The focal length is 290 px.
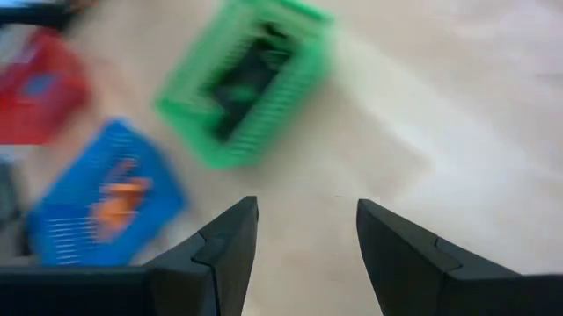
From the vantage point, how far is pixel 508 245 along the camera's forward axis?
18.7cm

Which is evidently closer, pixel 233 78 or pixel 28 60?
pixel 233 78

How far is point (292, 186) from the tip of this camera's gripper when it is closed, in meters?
0.150

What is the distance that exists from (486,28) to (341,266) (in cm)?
22.1

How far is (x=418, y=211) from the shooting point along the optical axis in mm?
213

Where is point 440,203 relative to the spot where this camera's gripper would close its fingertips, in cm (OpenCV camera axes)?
(10.6, 1.3, 10.0)

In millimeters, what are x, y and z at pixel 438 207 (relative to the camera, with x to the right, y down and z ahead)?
(115, 35, 208)

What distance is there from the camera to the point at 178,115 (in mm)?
268

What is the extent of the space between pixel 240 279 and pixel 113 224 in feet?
0.940

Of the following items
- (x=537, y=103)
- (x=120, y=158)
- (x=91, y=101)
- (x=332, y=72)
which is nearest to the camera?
(x=537, y=103)

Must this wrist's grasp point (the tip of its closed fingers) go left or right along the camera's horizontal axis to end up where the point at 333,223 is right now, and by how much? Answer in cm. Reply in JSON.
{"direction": "right", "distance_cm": 3.2}

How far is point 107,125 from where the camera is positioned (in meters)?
0.293

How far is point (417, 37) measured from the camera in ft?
0.802

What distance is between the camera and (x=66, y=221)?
0.323 meters

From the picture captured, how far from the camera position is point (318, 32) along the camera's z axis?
22.3cm

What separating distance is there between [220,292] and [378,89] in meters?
0.229

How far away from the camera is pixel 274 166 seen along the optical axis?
27.1 cm

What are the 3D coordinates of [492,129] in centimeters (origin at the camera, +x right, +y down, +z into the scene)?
(15.3, -2.2, 20.6)

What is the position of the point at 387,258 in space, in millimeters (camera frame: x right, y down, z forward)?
(30, 28, 81)

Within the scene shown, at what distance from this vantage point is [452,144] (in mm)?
214

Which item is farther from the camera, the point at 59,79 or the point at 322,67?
the point at 59,79

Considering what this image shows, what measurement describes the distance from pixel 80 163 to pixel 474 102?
378 millimetres

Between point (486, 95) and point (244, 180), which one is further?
point (244, 180)

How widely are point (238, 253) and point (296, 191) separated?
182 mm

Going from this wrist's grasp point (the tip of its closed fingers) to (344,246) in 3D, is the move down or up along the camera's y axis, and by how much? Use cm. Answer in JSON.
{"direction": "down", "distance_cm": 5.1}

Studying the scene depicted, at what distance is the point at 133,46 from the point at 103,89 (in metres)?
0.076

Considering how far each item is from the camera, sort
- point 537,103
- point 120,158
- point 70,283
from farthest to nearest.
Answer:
point 120,158
point 537,103
point 70,283
